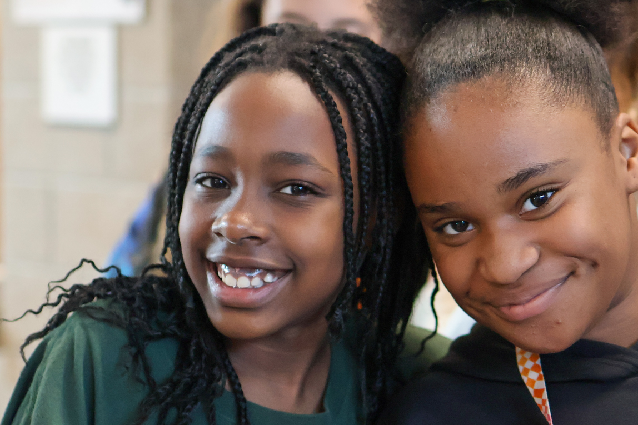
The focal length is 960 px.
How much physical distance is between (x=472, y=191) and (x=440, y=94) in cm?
14

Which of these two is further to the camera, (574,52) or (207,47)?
(207,47)

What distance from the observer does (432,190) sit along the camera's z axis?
1.19 m

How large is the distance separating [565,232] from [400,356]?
0.45 m

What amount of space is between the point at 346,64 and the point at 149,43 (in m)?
1.74

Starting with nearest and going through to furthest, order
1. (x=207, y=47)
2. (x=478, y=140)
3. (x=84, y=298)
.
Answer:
1. (x=478, y=140)
2. (x=84, y=298)
3. (x=207, y=47)

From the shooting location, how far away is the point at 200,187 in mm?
1306

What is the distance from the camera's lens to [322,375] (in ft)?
4.66

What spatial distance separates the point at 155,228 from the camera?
8.12 feet

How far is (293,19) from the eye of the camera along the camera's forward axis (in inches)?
96.9

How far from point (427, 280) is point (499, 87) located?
0.45m

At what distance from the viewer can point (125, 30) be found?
303 centimetres

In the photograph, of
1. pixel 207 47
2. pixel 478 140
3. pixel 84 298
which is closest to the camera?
pixel 478 140

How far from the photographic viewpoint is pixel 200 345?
4.34ft

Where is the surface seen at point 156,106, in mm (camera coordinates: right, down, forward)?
(-492, -321, 2994)

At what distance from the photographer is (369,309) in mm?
1396

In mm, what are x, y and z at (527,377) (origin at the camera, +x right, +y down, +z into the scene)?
(271, 215, 1235)

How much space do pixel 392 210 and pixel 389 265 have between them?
101mm

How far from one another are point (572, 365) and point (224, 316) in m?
0.46

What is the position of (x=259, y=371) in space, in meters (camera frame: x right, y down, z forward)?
(-0.08, 0.23, 1.37)

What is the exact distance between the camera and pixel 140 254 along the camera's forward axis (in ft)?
8.03

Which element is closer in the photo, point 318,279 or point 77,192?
point 318,279

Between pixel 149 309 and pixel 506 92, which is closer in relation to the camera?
pixel 506 92
